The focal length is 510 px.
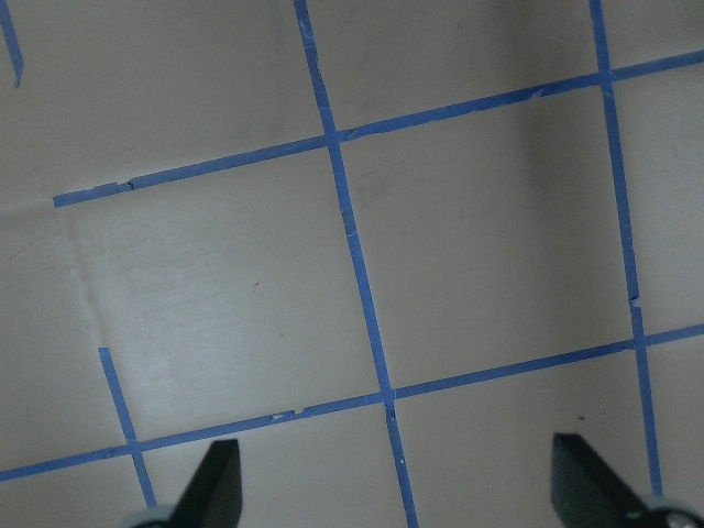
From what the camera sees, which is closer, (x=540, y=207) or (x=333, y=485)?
(x=540, y=207)

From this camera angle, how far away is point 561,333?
0.468 m

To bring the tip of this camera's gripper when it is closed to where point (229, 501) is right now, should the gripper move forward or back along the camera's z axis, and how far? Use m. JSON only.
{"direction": "back", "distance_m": 0.027}

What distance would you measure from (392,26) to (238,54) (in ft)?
0.427

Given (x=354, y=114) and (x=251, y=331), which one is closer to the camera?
(x=354, y=114)

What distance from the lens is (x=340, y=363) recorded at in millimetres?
471

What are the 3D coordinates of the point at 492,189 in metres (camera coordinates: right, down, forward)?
(0.117, -0.062, 0.445)

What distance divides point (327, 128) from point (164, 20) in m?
0.159

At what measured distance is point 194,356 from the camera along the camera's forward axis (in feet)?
1.536

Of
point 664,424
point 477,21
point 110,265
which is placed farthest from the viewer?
point 664,424

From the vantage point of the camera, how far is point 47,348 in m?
0.466

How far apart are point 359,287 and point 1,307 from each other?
1.067 feet

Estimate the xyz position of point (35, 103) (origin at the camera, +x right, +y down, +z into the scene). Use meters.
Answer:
(-0.274, -0.133, 0.430)

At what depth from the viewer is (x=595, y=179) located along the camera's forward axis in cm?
44.4

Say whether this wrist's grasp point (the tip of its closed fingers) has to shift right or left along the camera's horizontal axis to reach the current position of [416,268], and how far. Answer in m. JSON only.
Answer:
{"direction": "right", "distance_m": 0.041}

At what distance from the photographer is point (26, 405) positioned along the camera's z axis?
475 mm

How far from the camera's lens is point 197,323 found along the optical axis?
463 millimetres

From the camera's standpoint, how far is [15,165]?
1.438 feet

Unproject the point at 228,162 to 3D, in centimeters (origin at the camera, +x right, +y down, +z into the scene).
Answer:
(-11.2, -8.5, 43.9)

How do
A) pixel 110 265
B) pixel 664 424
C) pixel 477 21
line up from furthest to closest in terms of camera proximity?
pixel 664 424, pixel 110 265, pixel 477 21

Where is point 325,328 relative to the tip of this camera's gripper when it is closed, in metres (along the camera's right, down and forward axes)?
(-0.041, 0.002, 0.305)

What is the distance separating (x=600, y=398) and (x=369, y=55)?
0.377 meters

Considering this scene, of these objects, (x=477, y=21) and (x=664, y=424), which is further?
(x=664, y=424)

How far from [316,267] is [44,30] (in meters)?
0.301

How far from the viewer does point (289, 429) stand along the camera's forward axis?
48.1 centimetres

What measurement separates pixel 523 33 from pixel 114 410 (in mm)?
496

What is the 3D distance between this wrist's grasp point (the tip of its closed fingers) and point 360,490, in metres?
0.371
